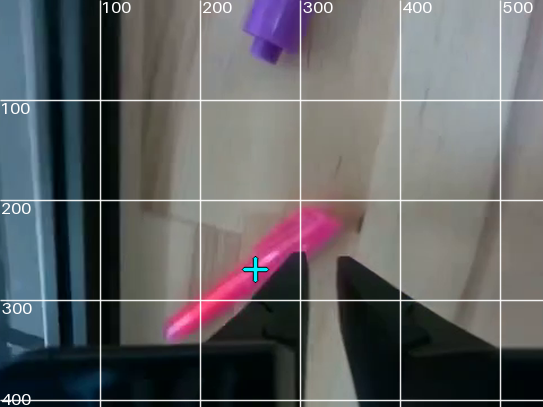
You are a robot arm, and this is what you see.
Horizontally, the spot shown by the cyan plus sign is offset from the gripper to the left.
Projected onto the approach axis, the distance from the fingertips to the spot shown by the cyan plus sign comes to 2 cm.
